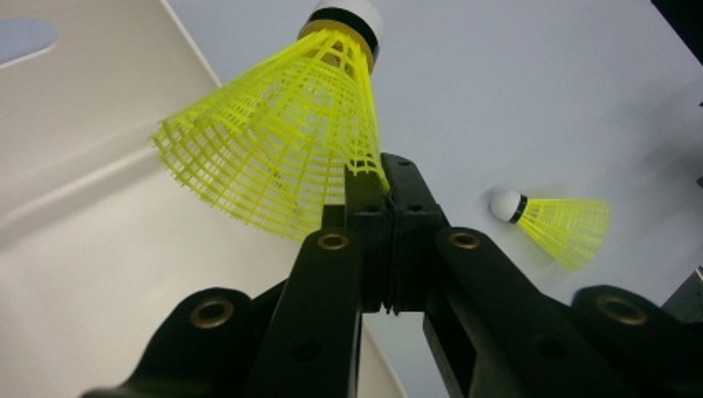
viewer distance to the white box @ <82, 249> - 0.244 m
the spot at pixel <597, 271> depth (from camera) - 0.331 m
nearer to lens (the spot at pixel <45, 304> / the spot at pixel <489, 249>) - The spot at pixel <489, 249>
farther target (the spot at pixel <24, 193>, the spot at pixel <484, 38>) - The spot at pixel <484, 38>
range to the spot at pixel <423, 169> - 0.314 m
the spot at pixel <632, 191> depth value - 0.359 m
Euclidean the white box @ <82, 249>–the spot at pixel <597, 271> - 0.423 m
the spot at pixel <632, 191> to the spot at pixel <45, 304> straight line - 0.505 m
